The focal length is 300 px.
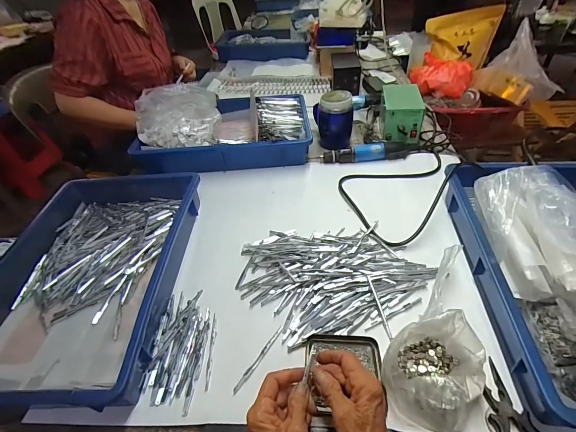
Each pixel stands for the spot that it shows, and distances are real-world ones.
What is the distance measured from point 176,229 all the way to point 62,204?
0.295 metres

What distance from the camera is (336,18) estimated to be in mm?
1168

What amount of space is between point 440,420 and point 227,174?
0.622 m

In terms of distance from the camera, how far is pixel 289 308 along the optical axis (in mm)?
470

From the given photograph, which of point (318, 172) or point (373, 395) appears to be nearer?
point (373, 395)

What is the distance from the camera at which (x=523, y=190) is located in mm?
441

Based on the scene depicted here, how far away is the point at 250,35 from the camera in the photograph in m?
1.668

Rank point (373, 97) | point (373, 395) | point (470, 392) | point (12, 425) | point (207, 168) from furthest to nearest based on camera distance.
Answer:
point (373, 97), point (207, 168), point (12, 425), point (470, 392), point (373, 395)

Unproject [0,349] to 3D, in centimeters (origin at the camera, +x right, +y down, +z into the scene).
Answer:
(-44.0, 20.4, 46.6)

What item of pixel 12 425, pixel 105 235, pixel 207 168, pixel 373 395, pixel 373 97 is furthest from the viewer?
pixel 373 97

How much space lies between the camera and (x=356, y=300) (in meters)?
0.467

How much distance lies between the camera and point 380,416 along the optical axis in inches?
11.26

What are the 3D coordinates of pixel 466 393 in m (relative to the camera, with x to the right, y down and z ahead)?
(0.203, 0.202, 0.347)

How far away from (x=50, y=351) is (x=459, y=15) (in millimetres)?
1418

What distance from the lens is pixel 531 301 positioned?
424mm

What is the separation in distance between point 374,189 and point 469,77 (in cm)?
56.6

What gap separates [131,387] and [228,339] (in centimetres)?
13.3

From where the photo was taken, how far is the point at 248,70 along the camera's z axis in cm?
137.3

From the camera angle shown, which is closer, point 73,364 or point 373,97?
point 73,364

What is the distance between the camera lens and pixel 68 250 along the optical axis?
0.575 metres

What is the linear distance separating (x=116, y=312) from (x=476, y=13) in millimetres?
1355

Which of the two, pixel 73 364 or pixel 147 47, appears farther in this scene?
pixel 147 47

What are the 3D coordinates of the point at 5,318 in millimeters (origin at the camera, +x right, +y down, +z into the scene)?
(-463, 168, 499)
